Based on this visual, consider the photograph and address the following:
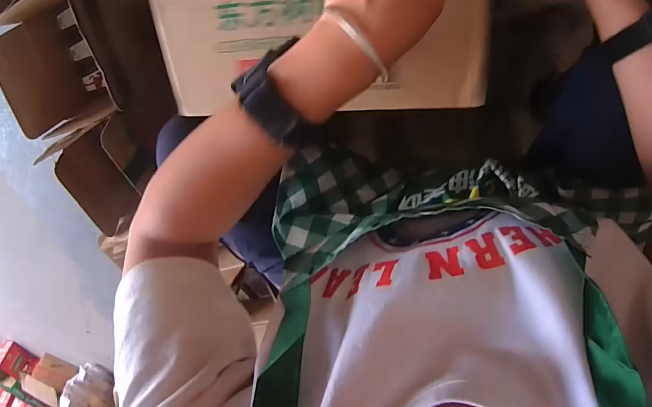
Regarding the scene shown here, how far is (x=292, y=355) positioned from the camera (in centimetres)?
20.5

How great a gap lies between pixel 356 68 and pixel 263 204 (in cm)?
22.8

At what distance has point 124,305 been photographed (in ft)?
0.816

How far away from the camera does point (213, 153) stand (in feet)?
0.823

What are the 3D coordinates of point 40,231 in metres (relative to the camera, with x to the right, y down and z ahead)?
(-1.168, 0.176, 1.349)

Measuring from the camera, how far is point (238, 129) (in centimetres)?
24.5

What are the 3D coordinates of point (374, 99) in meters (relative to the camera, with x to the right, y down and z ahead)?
(0.043, -0.091, 0.341)

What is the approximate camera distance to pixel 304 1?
0.984 ft

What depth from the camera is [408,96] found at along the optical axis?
343 mm

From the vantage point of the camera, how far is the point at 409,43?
0.238 m

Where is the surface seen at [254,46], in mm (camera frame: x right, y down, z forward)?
(-65, -139, 333)

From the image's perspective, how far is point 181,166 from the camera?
10.44 inches

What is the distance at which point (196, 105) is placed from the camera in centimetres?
38.0

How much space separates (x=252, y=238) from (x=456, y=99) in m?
0.260
